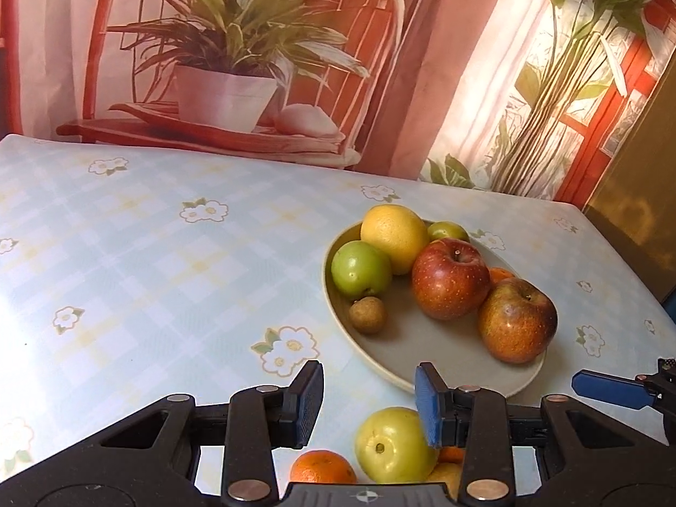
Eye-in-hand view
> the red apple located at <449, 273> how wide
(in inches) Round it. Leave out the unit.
2
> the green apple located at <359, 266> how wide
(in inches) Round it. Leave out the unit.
2
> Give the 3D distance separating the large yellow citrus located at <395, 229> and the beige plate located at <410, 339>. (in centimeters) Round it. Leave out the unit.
9
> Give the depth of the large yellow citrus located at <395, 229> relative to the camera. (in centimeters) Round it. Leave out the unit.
32
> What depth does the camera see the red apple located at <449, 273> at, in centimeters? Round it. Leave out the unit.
29
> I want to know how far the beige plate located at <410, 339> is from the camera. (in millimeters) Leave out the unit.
304
